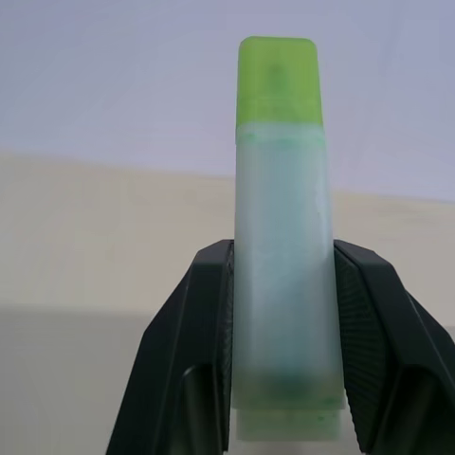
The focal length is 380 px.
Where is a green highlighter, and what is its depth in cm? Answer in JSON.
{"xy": [287, 388], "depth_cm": 7.6}
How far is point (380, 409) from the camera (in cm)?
6.3
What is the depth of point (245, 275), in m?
0.084
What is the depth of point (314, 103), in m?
0.100
